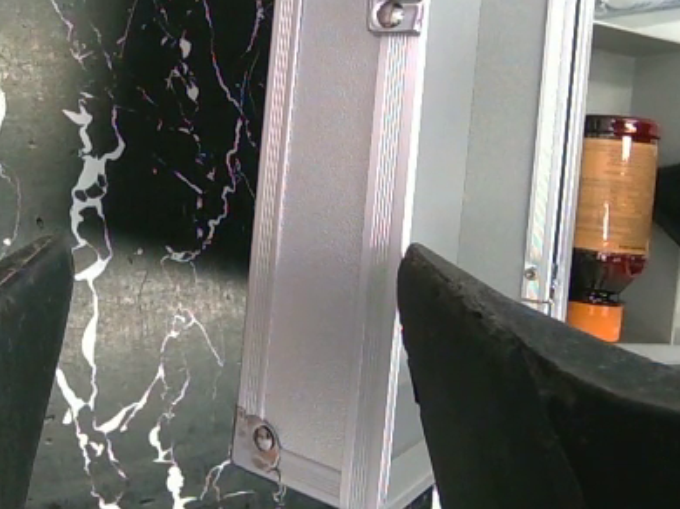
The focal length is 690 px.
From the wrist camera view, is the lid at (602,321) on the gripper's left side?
Nope
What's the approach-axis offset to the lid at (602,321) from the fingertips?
Approx. 2.4 in.
